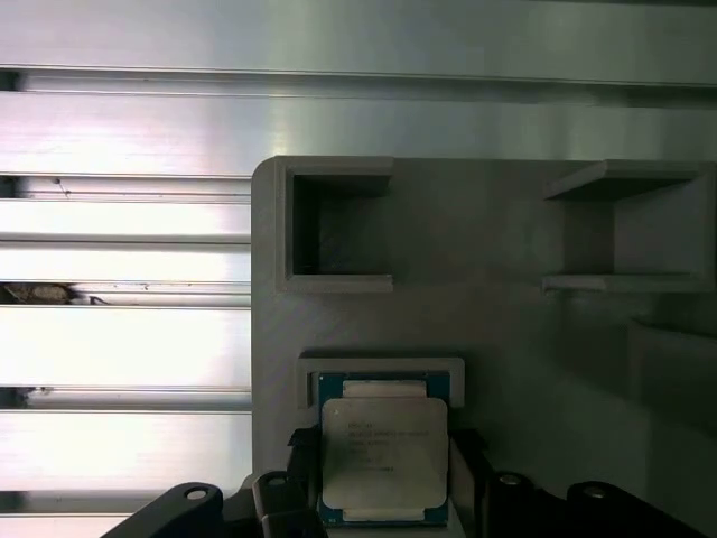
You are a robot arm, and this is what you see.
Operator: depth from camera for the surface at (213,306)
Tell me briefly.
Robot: The surface at (213,306) sits about 16.8cm away.
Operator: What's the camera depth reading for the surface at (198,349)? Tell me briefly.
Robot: The camera is 16.7cm from the surface at (198,349).
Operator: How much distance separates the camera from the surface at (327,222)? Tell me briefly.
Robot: 16.1cm.
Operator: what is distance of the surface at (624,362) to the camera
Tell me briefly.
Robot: The surface at (624,362) sits about 16.6cm away.
